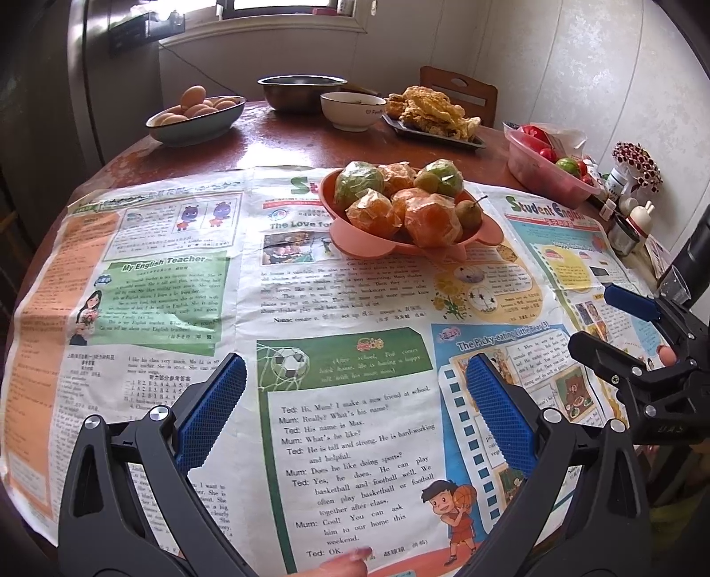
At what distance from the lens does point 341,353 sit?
6.22 inches

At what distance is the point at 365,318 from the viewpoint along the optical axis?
0.18 m

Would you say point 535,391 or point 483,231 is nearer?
point 535,391

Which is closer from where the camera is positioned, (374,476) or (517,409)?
(517,409)

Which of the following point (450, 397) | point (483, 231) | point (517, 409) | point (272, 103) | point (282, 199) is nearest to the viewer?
point (517, 409)

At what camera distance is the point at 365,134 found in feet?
1.37

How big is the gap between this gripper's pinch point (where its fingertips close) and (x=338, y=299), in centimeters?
5.9

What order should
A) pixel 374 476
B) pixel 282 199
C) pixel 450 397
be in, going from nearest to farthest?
pixel 374 476 → pixel 450 397 → pixel 282 199

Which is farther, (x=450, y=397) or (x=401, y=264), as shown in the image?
(x=401, y=264)

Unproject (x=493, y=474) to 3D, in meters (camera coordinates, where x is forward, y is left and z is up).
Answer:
(0.114, -0.079, -0.108)

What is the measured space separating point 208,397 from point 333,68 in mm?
1328

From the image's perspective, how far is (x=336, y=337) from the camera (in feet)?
0.54

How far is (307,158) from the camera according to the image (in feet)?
1.07

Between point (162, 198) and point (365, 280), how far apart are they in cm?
23.4

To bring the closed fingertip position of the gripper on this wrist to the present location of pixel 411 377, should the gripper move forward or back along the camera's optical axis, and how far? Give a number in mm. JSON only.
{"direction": "forward", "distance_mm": 23}

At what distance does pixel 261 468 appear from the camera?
10.8cm

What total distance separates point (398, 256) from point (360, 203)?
0.174 feet

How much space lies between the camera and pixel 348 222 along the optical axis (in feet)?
0.71

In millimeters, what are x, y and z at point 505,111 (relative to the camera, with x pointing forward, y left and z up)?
(948, -703, 815)

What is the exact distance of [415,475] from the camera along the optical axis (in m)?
0.12

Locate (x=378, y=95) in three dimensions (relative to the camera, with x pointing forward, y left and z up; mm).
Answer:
(955, -98, 804)

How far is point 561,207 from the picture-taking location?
1.102 ft

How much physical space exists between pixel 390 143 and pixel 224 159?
255 mm

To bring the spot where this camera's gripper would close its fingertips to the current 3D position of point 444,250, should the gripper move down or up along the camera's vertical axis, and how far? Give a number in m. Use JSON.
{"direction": "up", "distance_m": 0.060}

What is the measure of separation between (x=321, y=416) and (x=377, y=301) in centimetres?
8.6

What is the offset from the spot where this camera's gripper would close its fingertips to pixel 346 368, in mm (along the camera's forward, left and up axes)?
(22, 5, -13)
